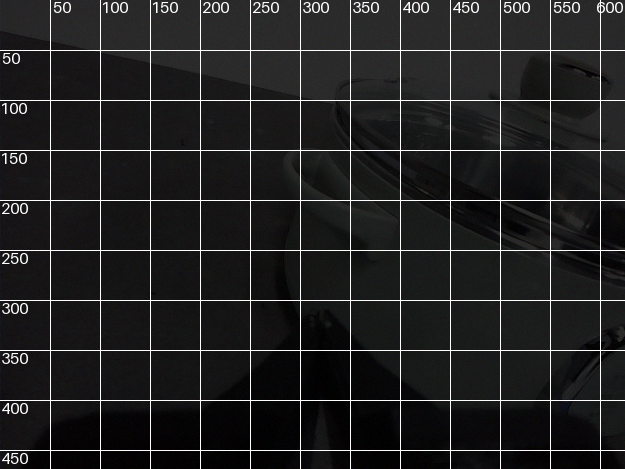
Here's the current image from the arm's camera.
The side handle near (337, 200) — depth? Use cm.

22.9 centimeters

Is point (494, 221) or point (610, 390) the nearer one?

point (494, 221)

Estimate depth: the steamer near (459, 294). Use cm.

20.1 centimeters

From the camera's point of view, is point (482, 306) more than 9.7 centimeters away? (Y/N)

Y

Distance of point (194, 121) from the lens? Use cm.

54.5 centimeters

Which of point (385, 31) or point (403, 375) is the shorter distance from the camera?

point (403, 375)

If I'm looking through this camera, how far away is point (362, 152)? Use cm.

22.5 centimeters

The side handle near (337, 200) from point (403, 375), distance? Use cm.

9.7 centimeters

